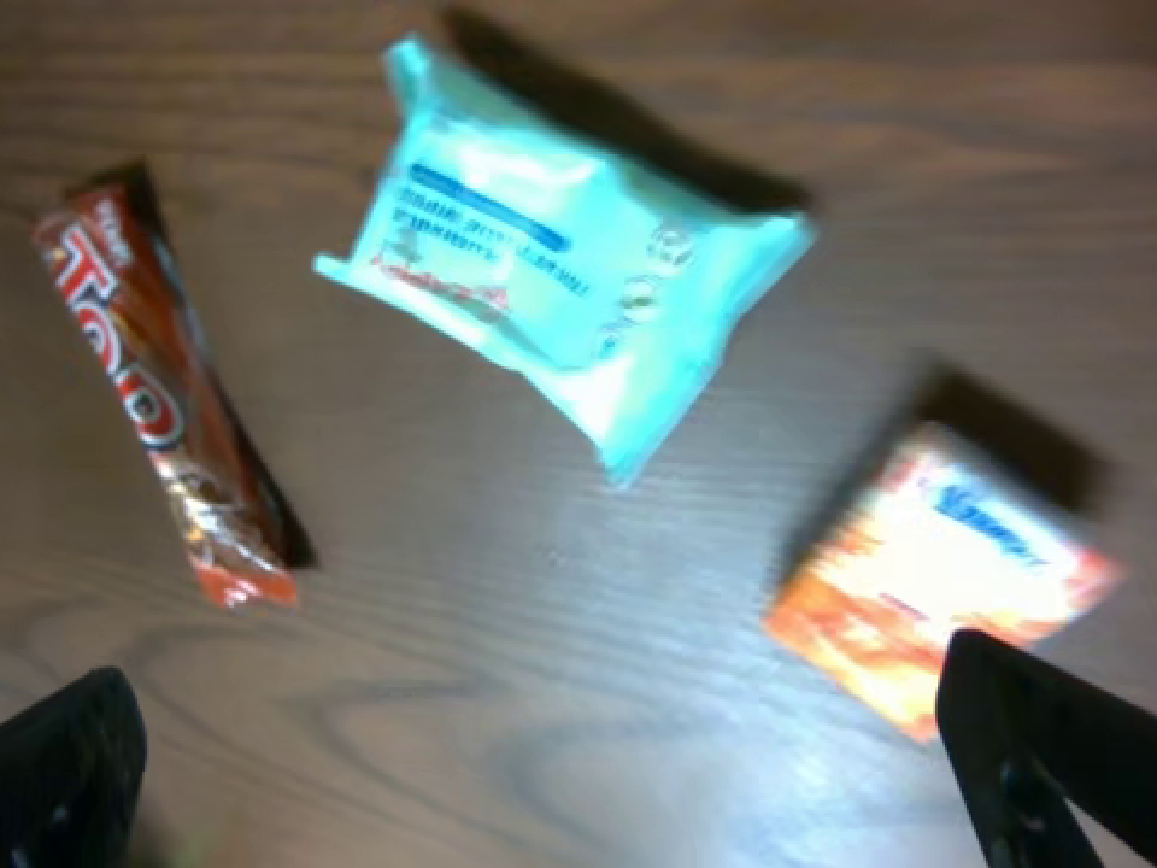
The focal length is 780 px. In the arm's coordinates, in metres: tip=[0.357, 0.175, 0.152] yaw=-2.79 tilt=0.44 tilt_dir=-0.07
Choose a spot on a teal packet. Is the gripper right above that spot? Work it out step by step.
Teal packet: at (536, 244)
Where the gripper would land: (734, 423)
Gap right in the image ≈ -0.052 m
Gap up in the image ≈ 0.053 m
Image right, in the arm's axes = (cos(yaw), sin(yaw)) = (cos(-2.79), sin(-2.79)) = (-0.939, -0.344)
Image up, in the arm's axes = (-sin(yaw), cos(yaw)) = (0.344, -0.939)
Move = gap right × image right + gap up × image up = -0.052 × (-0.939, -0.344) + 0.053 × (0.344, -0.939) = (0.067, -0.032) m
Target = tip + move = (0.357, 0.175) + (0.067, -0.032) = (0.424, 0.143) m
Distance to move = √(0.067² + (-0.032)²) = 0.074 m
Lined up (within 0.02 m)? 0.074 ≥ 0.02, so no
